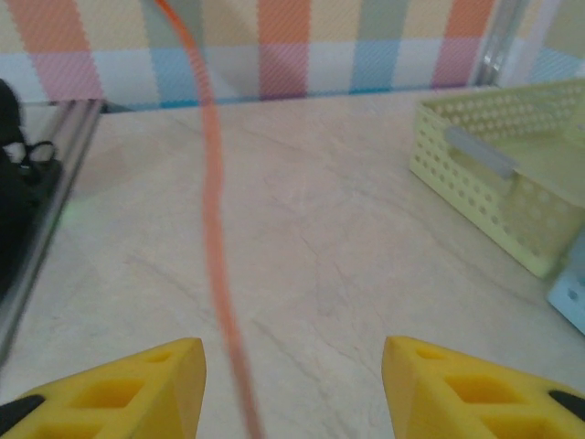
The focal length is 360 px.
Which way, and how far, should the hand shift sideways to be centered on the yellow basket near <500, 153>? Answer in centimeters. Right 17.5 centimeters.
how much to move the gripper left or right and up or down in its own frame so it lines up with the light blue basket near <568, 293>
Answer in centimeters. Right 20.3 centimeters, down 9.0 centimeters.
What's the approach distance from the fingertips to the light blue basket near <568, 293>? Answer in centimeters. ~14.3 centimeters.
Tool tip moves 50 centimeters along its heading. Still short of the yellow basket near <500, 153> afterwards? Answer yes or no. No.
